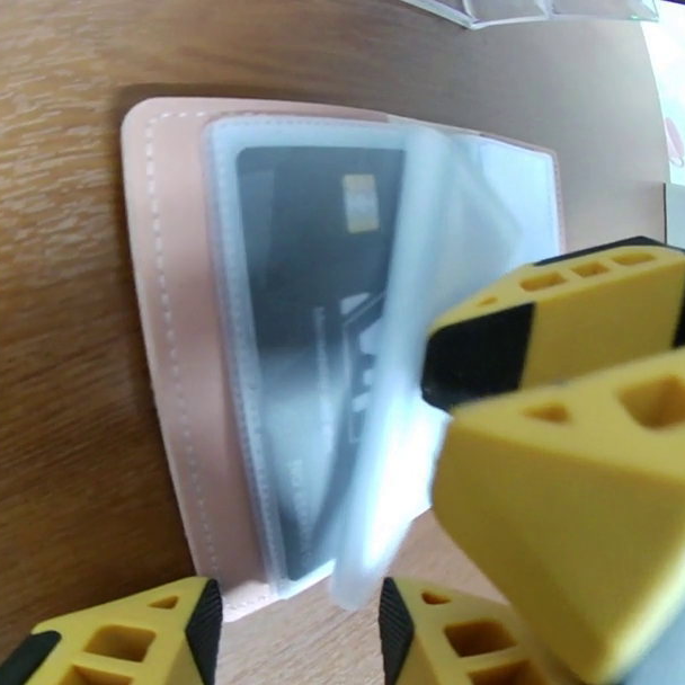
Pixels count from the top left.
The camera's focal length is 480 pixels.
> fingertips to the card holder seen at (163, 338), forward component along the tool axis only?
0.9 centimeters
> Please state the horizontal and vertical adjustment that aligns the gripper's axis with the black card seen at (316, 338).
Left: 0.1 centimeters, up: 4.5 centimeters
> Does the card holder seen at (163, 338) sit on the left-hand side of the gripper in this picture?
Yep
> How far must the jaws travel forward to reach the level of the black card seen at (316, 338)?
2.5 centimeters
